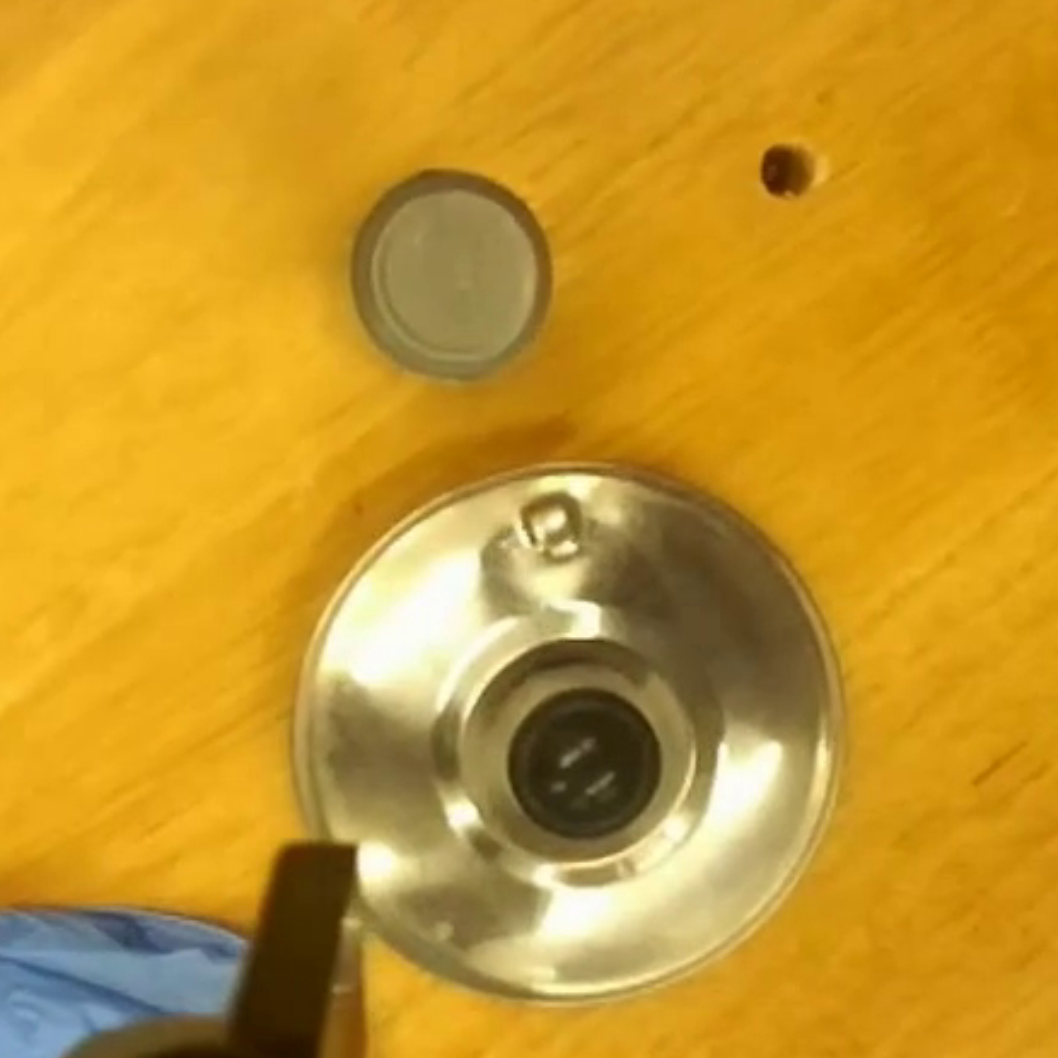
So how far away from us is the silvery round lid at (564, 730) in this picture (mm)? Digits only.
285
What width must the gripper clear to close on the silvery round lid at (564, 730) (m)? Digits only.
0.095
